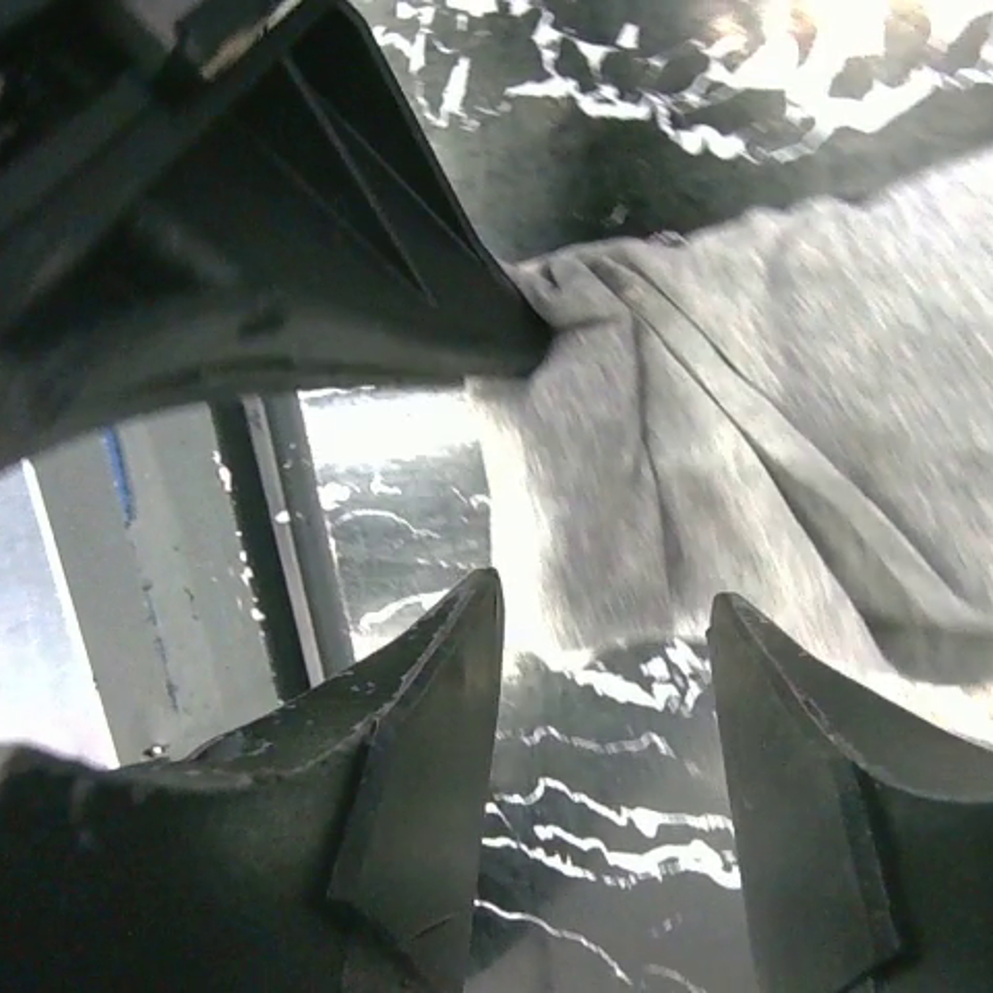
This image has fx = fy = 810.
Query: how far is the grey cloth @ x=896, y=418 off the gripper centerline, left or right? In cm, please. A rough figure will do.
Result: right: 6 centimetres
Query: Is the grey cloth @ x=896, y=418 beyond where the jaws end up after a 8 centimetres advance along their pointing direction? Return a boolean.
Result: false
